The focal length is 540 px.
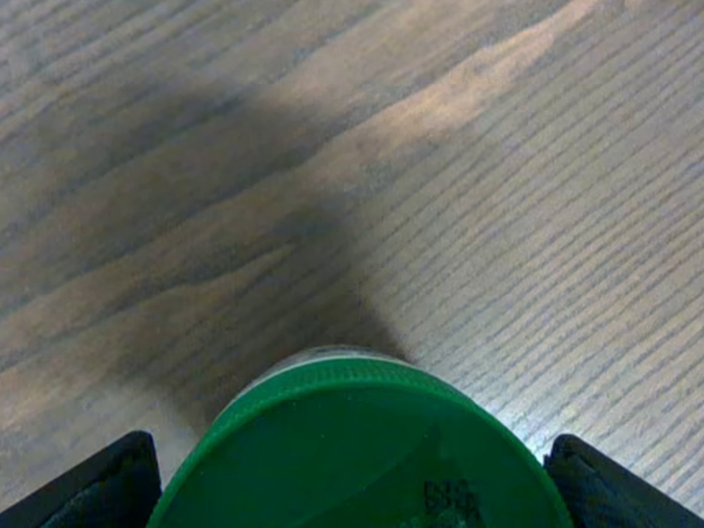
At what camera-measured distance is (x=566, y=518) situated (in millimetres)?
81

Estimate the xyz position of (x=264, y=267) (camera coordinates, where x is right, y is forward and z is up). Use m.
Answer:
(-0.027, 0.161, -0.001)

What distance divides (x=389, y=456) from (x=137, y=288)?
0.106 metres

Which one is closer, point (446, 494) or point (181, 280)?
point (446, 494)

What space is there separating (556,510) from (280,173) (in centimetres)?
11.9

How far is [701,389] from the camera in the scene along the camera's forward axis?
0.166m

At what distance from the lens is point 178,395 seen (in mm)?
156

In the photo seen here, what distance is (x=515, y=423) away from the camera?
0.162m

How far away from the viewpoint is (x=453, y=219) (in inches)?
6.57

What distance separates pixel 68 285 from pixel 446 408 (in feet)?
0.411

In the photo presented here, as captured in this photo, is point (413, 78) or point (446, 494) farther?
point (413, 78)

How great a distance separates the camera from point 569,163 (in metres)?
0.171

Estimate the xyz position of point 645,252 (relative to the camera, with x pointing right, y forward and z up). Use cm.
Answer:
(9.3, 17.0, 0.4)

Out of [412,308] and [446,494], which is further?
[412,308]

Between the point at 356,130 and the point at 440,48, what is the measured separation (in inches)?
1.53

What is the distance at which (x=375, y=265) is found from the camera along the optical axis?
0.164 metres

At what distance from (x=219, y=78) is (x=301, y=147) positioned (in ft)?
0.110

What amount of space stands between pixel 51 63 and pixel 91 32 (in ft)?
0.051

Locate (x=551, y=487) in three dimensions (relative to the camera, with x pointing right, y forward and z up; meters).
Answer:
(0.031, 0.081, -0.034)

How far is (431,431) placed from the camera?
0.082 meters

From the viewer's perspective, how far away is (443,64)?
0.564ft
